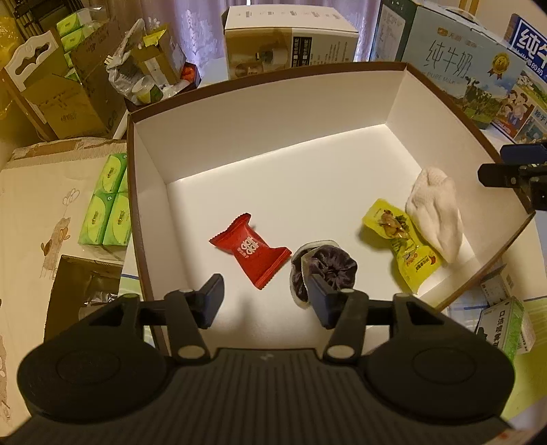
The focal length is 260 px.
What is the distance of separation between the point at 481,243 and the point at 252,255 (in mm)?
279

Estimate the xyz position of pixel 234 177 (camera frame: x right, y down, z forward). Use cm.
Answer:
(-3.9, -4.9, 30.7)

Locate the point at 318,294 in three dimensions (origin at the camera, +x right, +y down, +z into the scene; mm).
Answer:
(23, 35, 110)

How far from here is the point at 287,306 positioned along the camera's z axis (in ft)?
0.773

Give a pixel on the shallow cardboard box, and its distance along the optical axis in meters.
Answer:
(239, 137), 0.282 meters

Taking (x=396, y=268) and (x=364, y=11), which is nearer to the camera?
(x=396, y=268)

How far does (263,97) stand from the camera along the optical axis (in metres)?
0.245

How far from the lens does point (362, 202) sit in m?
0.290

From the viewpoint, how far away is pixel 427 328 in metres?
0.062

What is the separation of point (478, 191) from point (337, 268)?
7.98 inches

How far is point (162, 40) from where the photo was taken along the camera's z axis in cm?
64.1

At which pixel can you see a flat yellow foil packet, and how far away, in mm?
(400, 245), 245 mm

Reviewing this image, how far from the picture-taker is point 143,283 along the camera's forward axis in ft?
0.431

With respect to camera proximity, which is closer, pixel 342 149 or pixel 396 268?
pixel 396 268

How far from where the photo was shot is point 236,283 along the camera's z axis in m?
0.247

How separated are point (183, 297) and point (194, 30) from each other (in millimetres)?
1480

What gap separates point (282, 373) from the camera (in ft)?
0.173

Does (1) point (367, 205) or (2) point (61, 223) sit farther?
(2) point (61, 223)

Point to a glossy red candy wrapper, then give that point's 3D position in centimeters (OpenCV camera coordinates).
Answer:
(251, 252), at (-1.4, 3.2, 23.7)

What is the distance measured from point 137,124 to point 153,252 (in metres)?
0.128

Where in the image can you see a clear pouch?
[325,267]
